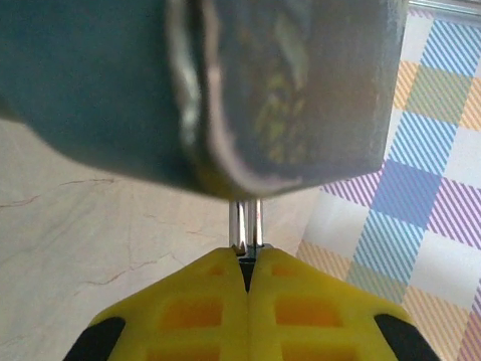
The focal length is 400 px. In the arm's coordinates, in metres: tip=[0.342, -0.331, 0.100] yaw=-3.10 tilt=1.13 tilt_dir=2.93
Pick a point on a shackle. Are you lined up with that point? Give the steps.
Shackle: at (247, 228)
Spot straight below the gripper: (18, 171)
Offset right in the picture ≈ 0.005 m
Offset up in the picture ≈ 0.009 m, ignoring height (the point only appears below the landing spot because of the viewpoint)
Picture right, in the arm's axes = (cos(yaw), sin(yaw)) = (cos(-3.10), sin(-3.10)) = (-0.999, -0.042)
Picture up, in the arm's axes = (-sin(yaw), cos(yaw)) = (0.042, -0.999)
Move = offset right * picture right + offset up * picture up = 0.005 * (-0.999, -0.042) + 0.009 * (0.042, -0.999) = (-0.005, -0.009) m
Goal = tip + move = (0.342, -0.331) + (-0.005, -0.009) = (0.337, -0.340) m
Length of the move = sqrt((-0.005)^2 + (-0.009)^2) = 0.010 m
Lined up (within 0.02 m)? 0.010 < 0.02, so yes
